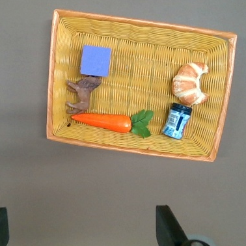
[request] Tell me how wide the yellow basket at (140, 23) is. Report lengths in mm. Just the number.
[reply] 394
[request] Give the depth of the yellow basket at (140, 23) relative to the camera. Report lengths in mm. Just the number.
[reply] 518
